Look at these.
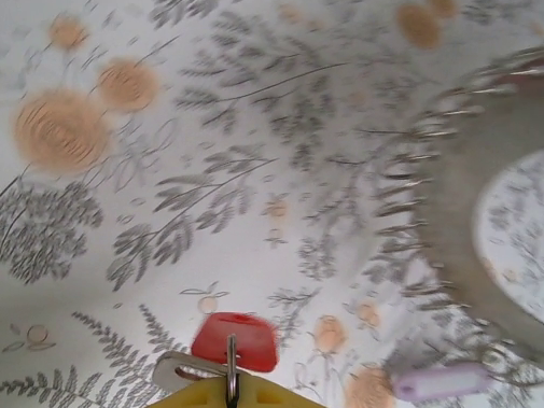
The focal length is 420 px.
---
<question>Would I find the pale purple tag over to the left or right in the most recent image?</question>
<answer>right</answer>
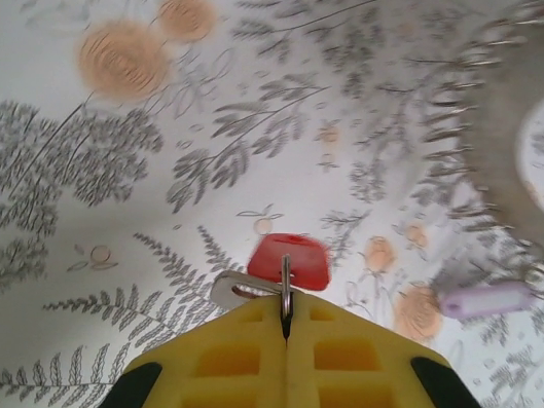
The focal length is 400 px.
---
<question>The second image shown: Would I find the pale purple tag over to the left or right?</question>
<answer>right</answer>
